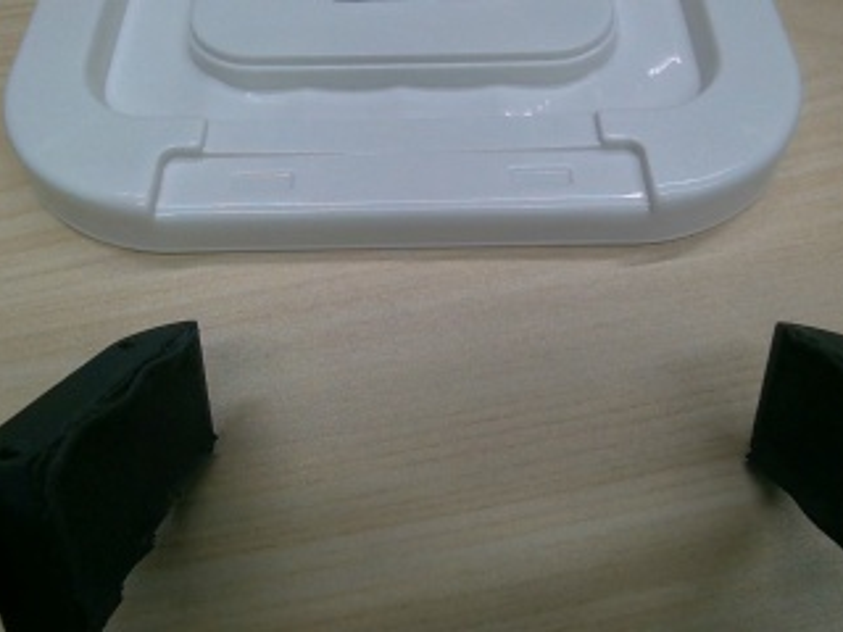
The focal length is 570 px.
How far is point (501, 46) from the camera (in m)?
0.126
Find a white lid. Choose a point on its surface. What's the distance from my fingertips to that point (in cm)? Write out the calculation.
Where the fingertips would meet: at (478, 354), depth ≈ 11.4 cm
White lid: at (399, 119), depth ≈ 12.2 cm
Ahead = object depth − fingertip depth = 12.2 − 11.4 = 0.8 cm
Right of the fingertips ≈ -1.6 cm
Down from the fingertips ≈ -4.9 cm
Distance = √(ahead² + right² + down²) = √(0.8² + (-1.6)² + (-4.9)²) = 5.2 cm
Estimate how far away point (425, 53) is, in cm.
12.5
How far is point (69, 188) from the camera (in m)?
0.109
